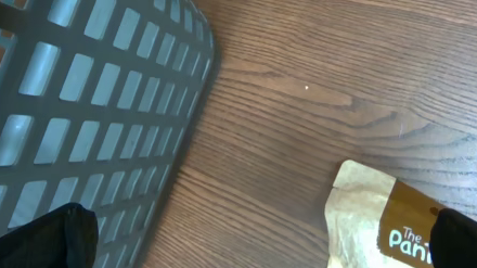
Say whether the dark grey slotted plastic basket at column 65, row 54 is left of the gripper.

Yep

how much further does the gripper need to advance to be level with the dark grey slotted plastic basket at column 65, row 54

9.6 cm

